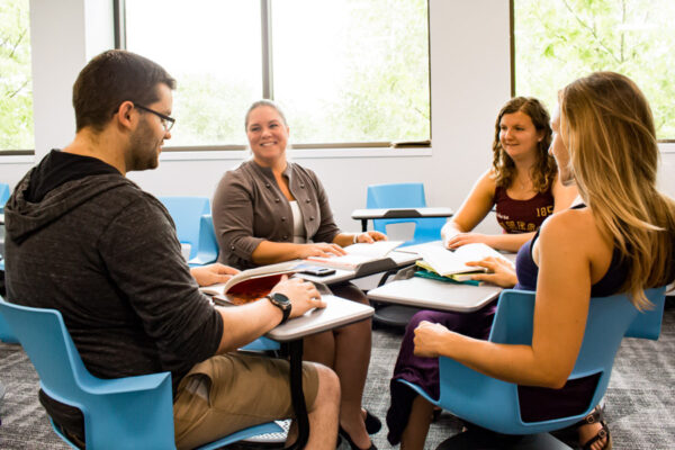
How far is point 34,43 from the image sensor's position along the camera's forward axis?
4.21 meters

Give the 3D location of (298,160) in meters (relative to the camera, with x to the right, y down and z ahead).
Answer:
(-0.29, -0.49, 4.04)

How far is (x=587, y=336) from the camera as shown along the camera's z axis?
1.14 meters

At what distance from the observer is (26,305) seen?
1041 millimetres

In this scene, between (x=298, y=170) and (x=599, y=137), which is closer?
(x=599, y=137)

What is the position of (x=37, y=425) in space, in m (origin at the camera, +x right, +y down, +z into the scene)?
(-1.18, 0.79, 2.10)

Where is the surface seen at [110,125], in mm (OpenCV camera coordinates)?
(-479, -210, 1125)

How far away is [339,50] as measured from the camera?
4.12 metres

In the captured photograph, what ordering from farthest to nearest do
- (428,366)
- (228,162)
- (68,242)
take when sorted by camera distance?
(228,162) → (428,366) → (68,242)

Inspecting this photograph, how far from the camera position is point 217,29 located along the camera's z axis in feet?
14.1

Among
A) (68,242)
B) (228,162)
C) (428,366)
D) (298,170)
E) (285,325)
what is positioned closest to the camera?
(68,242)

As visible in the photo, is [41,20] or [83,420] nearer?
[83,420]

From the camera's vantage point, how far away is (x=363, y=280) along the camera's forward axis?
4102 mm

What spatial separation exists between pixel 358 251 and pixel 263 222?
48 cm

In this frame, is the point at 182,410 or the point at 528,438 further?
the point at 528,438

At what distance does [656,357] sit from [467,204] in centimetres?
132

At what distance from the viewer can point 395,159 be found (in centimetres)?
389

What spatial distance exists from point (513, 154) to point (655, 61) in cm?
205

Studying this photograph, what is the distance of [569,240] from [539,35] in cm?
321

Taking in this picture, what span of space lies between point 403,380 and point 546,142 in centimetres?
145

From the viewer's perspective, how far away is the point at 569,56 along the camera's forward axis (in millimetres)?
3740

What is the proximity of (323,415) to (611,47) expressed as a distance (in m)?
3.50

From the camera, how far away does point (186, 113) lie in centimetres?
438
